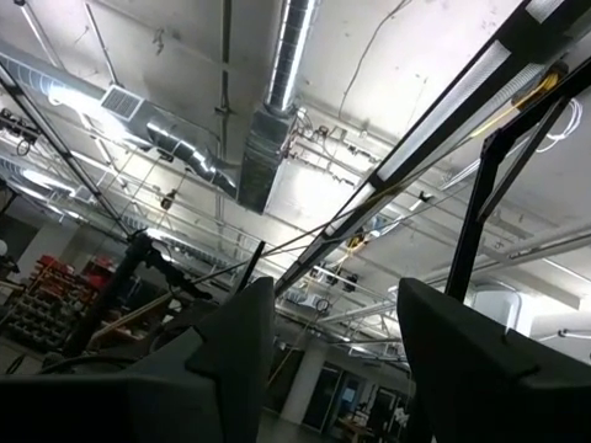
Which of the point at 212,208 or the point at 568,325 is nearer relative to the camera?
the point at 568,325

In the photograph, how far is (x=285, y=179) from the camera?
335.1cm

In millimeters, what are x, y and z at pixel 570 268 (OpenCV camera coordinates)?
(2029, 350, 2882)

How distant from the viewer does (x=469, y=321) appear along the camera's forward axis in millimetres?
77

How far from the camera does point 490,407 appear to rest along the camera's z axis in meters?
0.064

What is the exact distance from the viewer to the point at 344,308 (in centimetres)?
475.9

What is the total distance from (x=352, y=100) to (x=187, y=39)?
1071 millimetres

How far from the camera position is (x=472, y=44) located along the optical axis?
171.6cm

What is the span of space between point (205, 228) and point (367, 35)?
11.520 ft

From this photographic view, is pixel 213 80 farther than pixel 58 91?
No

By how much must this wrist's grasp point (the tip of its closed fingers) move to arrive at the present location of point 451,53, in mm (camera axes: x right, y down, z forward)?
(695, -783, 1688)

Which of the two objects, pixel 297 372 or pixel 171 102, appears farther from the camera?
pixel 297 372

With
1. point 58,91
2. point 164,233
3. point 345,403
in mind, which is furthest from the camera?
point 164,233

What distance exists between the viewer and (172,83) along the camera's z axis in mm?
2865

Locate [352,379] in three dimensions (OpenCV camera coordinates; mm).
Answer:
(614, 1698, 4244)

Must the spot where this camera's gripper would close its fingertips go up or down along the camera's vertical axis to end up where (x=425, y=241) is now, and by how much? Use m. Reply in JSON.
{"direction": "down", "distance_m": 0.152}

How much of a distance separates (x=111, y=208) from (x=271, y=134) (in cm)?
314.8

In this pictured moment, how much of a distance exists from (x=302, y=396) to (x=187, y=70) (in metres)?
3.256

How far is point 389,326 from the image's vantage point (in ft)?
15.246

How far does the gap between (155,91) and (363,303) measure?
3208 millimetres

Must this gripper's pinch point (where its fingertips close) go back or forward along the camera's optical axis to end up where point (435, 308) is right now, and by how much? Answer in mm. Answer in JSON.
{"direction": "back", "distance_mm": 25}

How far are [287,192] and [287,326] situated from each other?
1.809m

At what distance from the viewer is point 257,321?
82mm

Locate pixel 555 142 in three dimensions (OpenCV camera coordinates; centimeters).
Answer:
(133.5, -40.7, 201.2)

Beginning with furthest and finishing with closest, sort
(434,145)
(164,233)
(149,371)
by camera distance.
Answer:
1. (164,233)
2. (434,145)
3. (149,371)

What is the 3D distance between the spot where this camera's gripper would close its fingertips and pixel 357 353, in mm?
4632

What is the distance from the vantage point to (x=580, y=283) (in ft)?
9.789
